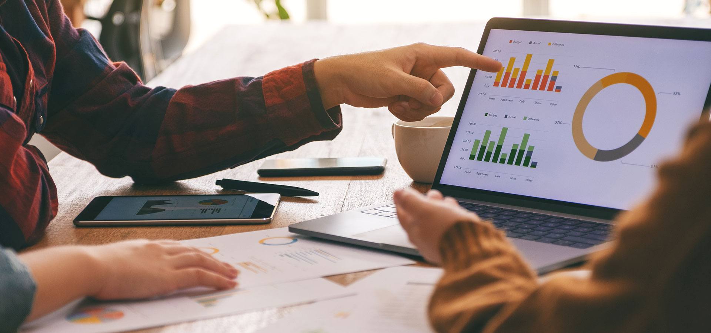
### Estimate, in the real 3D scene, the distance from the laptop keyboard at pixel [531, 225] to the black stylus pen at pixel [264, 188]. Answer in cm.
Straight line: 32.4 centimetres.

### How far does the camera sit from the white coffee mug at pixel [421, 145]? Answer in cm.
I'd estimate 109.3 centimetres.

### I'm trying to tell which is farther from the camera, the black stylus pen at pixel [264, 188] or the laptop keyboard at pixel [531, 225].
My answer is the black stylus pen.

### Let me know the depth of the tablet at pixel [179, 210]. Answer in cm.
101.4 centimetres or so.

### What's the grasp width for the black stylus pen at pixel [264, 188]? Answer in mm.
Around 11 millimetres across.

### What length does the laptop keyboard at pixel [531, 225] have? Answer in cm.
It's 22.6 centimetres long.

